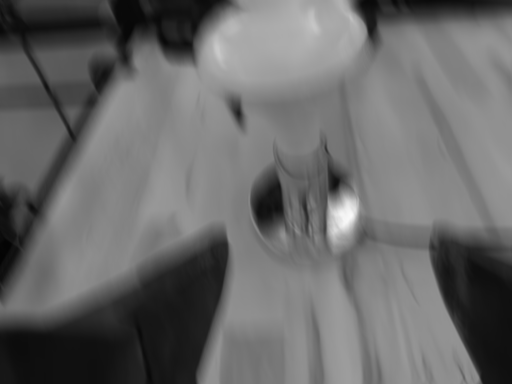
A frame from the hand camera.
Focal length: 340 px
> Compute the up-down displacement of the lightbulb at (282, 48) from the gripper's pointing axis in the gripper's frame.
2.4 inches up.
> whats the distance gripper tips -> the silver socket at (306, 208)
About 5.9 inches from the silver socket at (306, 208).
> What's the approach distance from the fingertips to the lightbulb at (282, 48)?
Looks like 3.3 inches.
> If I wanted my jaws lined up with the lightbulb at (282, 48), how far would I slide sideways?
Approximately 0.8 inches left.
